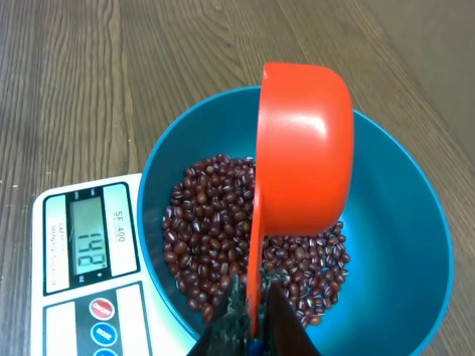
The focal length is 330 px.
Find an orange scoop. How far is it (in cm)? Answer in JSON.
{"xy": [304, 131], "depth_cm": 9.4}
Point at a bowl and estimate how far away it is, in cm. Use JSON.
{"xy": [378, 327], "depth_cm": 17.6}
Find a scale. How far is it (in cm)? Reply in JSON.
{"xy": [103, 321], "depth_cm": 19.1}
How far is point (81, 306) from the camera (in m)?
0.193
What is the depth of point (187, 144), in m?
0.191
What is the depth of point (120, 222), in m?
0.221
